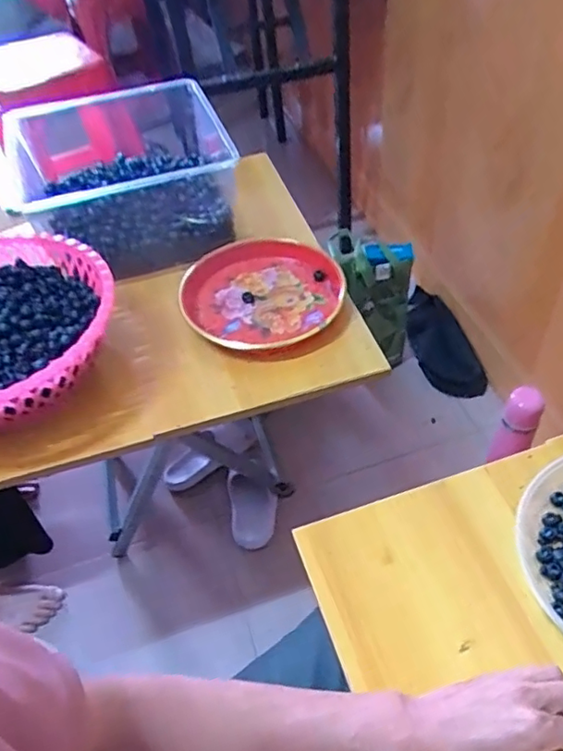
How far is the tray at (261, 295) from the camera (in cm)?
79.7
